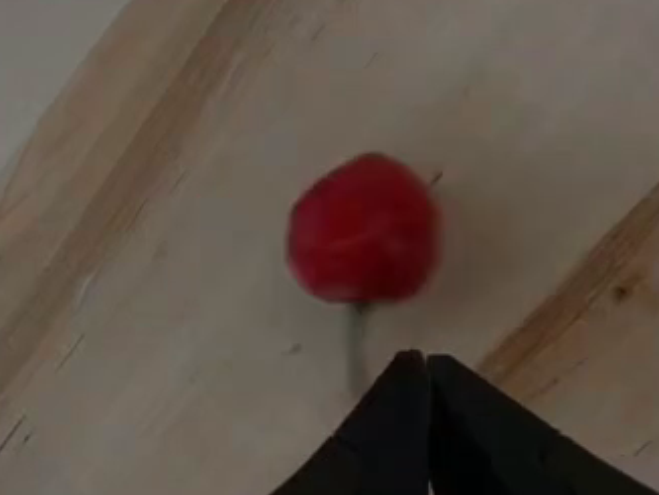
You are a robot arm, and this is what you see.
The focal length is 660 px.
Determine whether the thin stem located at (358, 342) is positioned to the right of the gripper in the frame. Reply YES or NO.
NO
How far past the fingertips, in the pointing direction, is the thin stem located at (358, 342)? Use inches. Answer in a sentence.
In the pointing direction, the distance still to close between the jaws and the thin stem located at (358, 342) is 0.7 inches.
